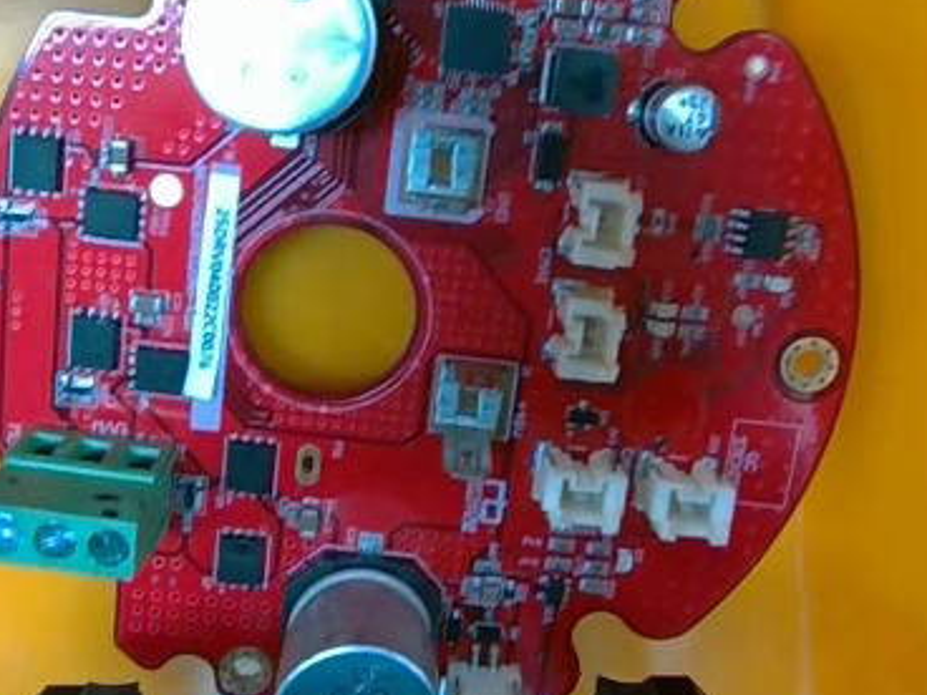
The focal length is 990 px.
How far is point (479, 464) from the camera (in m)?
0.103
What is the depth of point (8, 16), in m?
0.097
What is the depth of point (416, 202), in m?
0.099
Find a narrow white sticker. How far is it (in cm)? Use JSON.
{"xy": [217, 275], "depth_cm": 10.1}
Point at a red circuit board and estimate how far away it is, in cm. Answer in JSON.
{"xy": [416, 273], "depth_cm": 10.1}
